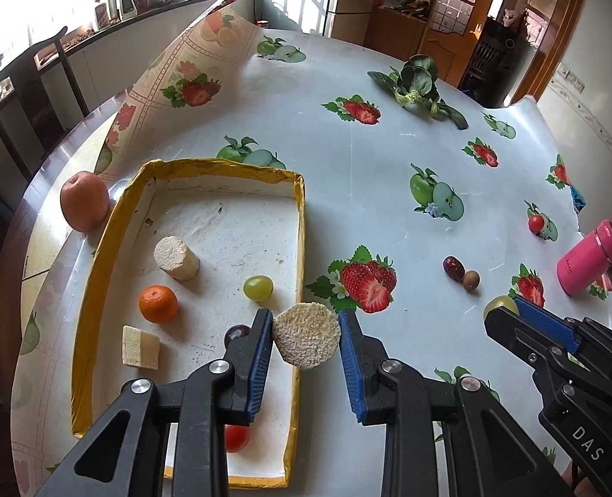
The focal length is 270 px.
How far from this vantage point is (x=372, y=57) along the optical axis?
0.414m

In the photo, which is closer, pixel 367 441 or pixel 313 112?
pixel 367 441

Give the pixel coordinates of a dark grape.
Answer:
(237,334)

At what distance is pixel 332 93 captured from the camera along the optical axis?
0.366 metres

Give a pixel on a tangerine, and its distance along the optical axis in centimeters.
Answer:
(158, 303), 19.6 centimeters

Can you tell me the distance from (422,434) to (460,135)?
503mm

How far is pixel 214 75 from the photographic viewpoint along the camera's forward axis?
1.139 ft

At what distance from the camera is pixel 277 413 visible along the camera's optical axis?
190 millimetres

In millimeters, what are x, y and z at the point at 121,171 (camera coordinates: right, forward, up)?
(-256, 293, 107)

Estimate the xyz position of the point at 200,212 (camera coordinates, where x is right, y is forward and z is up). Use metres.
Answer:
(-0.117, 0.278, 0.041)

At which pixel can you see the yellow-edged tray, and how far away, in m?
(102, 258), 0.195 m

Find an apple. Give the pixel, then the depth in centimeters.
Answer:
[83, 201], 22.1 centimeters

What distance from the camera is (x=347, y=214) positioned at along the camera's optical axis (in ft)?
0.988

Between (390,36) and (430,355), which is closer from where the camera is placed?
(430,355)

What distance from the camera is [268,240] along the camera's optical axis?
0.271 metres

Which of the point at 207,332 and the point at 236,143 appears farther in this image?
the point at 236,143

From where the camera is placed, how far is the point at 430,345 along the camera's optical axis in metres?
0.233

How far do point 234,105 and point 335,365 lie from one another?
358 mm

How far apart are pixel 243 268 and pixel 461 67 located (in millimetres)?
2500

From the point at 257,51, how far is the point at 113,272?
423 millimetres

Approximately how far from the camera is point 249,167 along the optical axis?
273 millimetres
